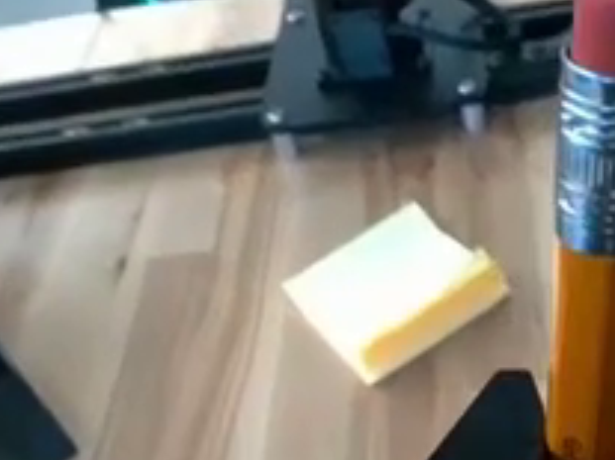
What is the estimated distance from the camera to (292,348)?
454 millimetres

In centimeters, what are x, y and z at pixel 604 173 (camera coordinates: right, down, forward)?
(2.3, -0.4, 7.1)

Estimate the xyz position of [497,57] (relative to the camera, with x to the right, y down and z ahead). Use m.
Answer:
(0.108, -0.098, 0.540)

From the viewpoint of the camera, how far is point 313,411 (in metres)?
0.423

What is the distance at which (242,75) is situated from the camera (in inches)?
24.02

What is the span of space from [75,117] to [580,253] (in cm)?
57.9

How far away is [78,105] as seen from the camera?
636 mm

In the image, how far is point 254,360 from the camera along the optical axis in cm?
45.6

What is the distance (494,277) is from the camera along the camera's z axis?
433 mm

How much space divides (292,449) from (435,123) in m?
0.224

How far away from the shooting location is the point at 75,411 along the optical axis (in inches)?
18.29

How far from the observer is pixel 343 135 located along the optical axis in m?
0.569

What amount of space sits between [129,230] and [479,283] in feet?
0.700

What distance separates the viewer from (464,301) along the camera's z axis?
431 mm

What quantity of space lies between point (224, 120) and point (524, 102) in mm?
174

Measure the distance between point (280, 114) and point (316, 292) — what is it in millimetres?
134

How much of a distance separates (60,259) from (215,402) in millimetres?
154

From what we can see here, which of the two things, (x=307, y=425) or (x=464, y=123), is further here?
(x=464, y=123)

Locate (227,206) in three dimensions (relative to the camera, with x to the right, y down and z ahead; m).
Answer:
(-0.041, -0.013, 0.548)
